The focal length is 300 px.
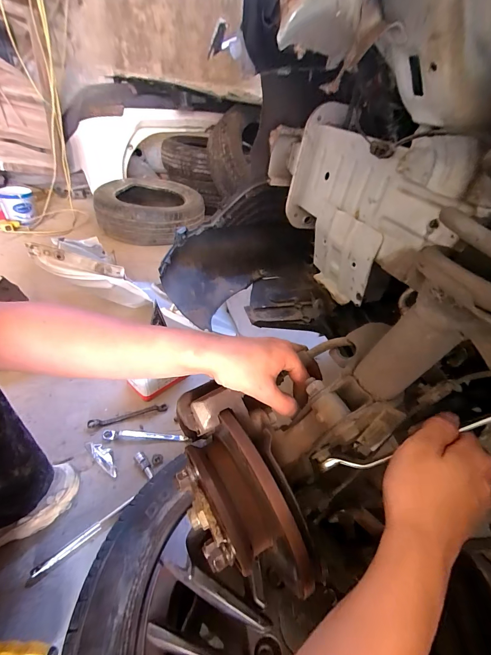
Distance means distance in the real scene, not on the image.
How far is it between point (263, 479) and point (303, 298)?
1.910 ft

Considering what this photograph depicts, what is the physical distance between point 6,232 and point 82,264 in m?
0.97

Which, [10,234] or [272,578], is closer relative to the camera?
[272,578]

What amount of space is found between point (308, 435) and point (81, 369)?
0.791ft

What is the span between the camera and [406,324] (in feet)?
0.82

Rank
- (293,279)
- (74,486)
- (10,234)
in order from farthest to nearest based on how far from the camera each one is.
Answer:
1. (10,234)
2. (293,279)
3. (74,486)

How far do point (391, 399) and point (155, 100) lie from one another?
2.08 meters

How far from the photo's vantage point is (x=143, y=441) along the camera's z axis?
710 mm

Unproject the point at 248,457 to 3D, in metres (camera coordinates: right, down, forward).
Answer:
(0.002, 0.118, 0.266)

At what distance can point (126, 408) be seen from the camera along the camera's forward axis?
2.572 ft

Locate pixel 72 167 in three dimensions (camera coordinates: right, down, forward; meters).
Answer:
(-1.218, -1.117, 2.137)

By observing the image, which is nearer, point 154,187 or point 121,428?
point 121,428

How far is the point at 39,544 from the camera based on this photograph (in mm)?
529

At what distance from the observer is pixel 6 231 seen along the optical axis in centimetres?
151.0

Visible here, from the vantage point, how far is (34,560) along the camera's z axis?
50.7 centimetres

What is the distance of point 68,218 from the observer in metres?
1.70

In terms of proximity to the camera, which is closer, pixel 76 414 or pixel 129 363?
pixel 129 363

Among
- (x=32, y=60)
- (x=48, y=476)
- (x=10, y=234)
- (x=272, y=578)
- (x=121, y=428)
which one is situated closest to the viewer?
(x=272, y=578)

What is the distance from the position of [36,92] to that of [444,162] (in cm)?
211.3

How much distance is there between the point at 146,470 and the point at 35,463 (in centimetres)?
24.8

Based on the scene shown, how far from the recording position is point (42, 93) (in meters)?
1.75

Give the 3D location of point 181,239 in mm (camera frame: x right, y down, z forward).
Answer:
(-151, -203, 708)

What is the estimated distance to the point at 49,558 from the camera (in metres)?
0.51
